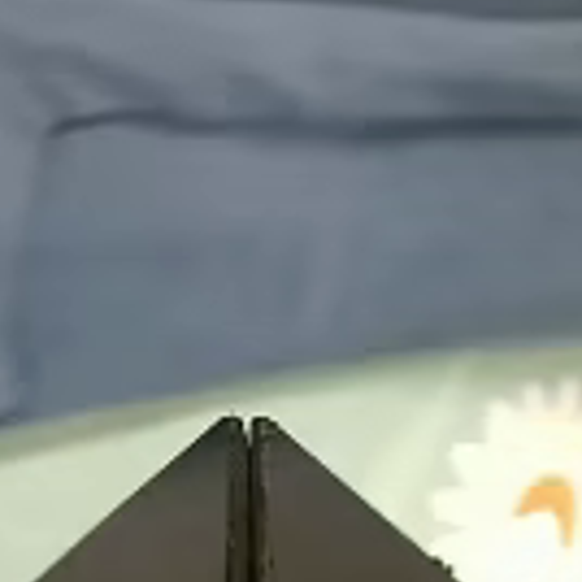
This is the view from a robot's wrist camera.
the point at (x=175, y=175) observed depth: 327 mm
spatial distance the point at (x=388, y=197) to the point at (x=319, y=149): 34 mm
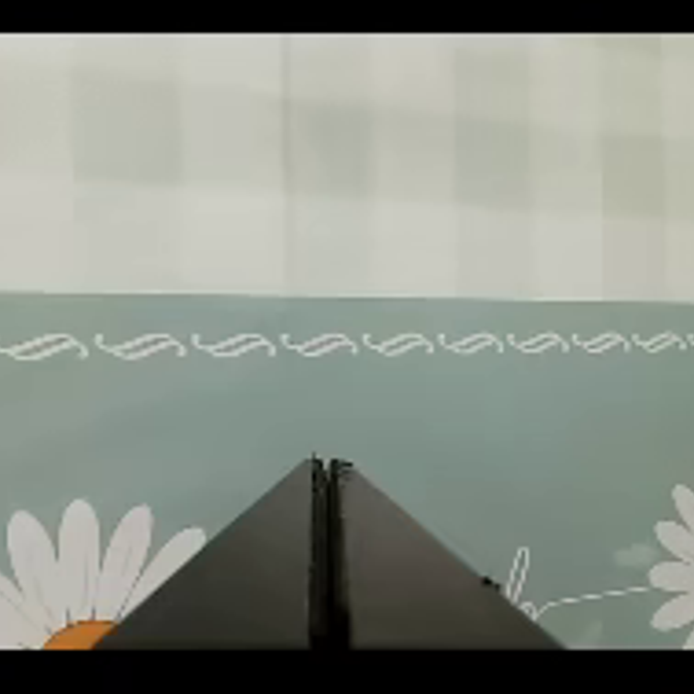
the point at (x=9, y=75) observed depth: 300 mm
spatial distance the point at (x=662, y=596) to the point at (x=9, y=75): 353 mm
